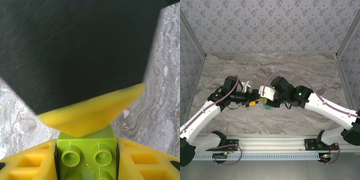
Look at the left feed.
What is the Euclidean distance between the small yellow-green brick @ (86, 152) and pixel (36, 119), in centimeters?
25.2 centimeters
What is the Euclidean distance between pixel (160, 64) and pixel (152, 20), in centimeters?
41.8 centimeters
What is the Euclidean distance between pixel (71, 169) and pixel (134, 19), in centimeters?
7.5 centimeters
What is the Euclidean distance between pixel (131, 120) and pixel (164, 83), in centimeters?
14.7 centimeters
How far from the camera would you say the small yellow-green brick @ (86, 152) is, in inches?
The small yellow-green brick @ (86, 152) sits about 3.0 inches away.
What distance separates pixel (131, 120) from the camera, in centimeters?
I'd estimate 35.2 centimeters.
